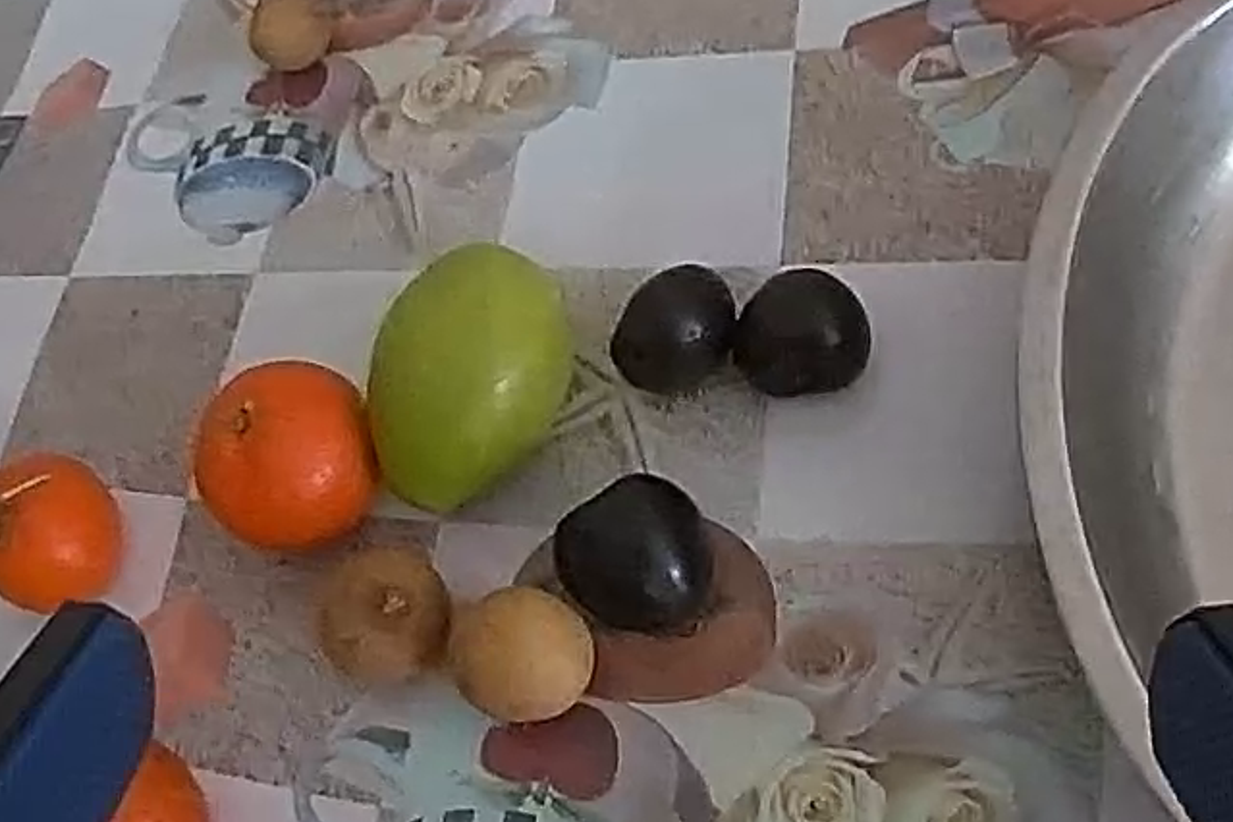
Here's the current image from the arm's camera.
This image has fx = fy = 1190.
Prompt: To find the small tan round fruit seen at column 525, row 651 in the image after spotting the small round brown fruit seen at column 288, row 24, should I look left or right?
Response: Right

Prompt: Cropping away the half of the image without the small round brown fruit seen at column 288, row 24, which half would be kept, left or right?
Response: Left

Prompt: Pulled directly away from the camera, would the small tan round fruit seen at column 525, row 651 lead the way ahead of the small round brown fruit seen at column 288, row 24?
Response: No

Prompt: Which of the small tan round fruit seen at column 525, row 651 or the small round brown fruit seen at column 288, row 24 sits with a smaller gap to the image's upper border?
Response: The small round brown fruit

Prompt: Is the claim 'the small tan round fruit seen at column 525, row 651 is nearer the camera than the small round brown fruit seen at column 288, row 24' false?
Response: No

